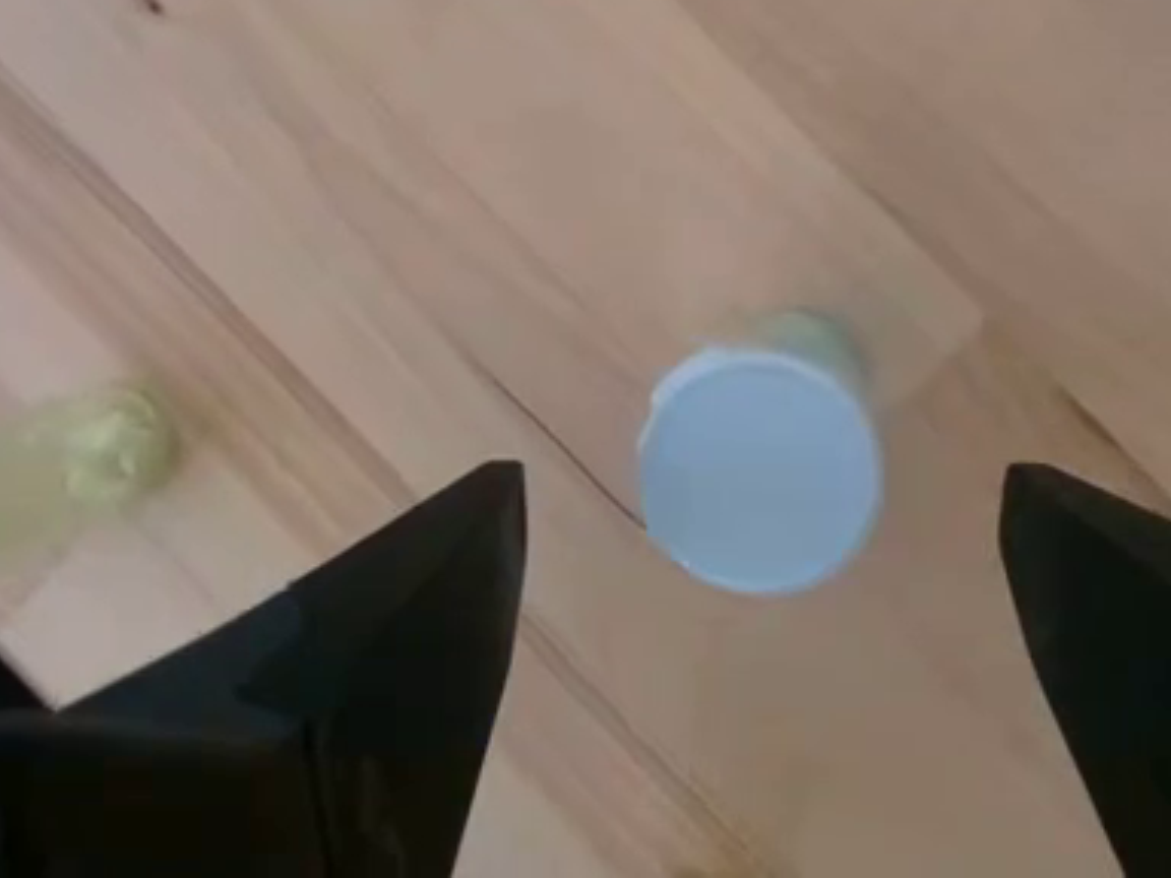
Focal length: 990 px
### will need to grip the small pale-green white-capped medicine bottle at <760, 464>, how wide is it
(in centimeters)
2.6 cm

